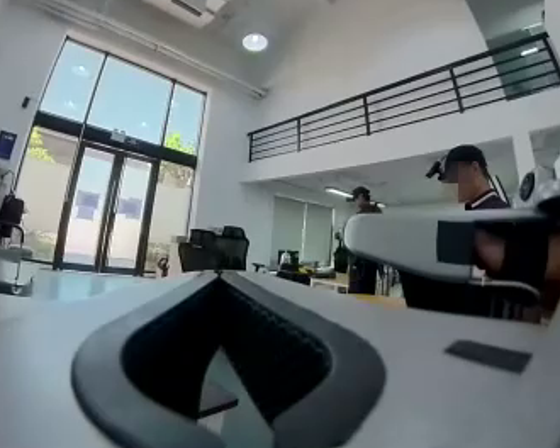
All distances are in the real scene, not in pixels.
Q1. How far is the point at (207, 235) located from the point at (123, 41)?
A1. That's roughly 190.5 inches.

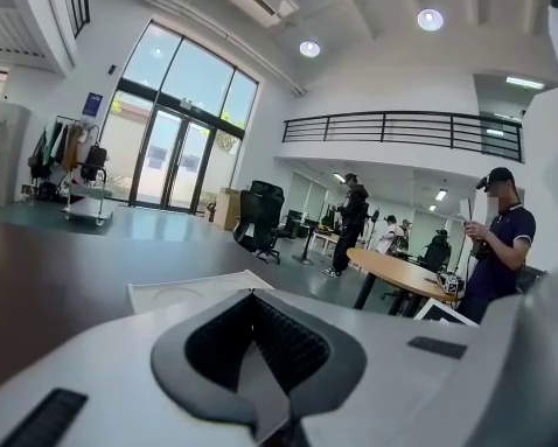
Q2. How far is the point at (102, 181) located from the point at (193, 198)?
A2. That's roughly 92.1 inches.

